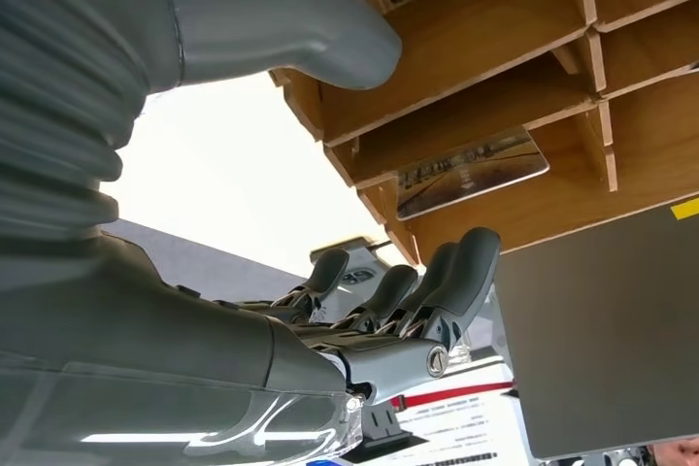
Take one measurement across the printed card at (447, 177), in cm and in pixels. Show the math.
True size ≈ 5.2 cm
Opposite edges: (397, 195), (537, 147)
Size in the image = √((537 − 397)² + (195 − 147)²) = 148 px
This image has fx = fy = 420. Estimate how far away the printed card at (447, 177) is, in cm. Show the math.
Distance from the camera = focal length × true size ÷ size in the image = 420 × 5.2 ÷ 148 = 14.8 cm
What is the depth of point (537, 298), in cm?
32.7
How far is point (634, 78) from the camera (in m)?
0.150
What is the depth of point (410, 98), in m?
0.149
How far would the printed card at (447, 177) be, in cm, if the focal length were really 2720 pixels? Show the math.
Distance from the camera = focal length × true size ÷ size in the image = 2720 × 5.2 ÷ 148 = 95.6 cm
